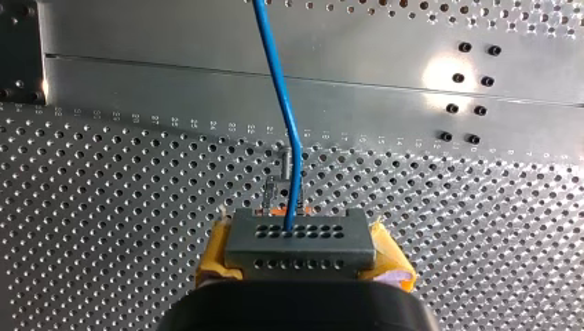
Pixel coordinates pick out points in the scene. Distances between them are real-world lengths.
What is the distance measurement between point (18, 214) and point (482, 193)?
1.699ft

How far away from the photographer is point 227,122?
1.430 ft

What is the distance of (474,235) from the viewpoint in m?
0.478

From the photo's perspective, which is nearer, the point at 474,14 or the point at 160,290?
the point at 474,14

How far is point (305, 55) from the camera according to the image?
416mm

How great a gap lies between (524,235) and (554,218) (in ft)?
0.124

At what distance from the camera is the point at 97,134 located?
43.9 cm

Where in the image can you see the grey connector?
(300, 239)

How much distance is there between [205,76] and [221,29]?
48mm

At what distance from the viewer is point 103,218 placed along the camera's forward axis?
0.468 metres

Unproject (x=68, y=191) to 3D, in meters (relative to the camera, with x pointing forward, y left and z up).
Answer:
(0.457, 0.247, -0.015)

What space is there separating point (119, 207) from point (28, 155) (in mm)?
107

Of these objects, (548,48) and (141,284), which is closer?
(548,48)

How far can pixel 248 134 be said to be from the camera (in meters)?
0.440

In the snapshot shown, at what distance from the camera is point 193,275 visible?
0.497 m

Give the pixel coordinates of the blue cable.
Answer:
(278,83)

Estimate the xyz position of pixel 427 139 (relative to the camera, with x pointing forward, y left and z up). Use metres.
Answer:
(0.444, -0.143, 0.040)

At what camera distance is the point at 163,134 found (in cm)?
44.1

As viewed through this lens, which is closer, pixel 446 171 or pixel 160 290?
pixel 446 171
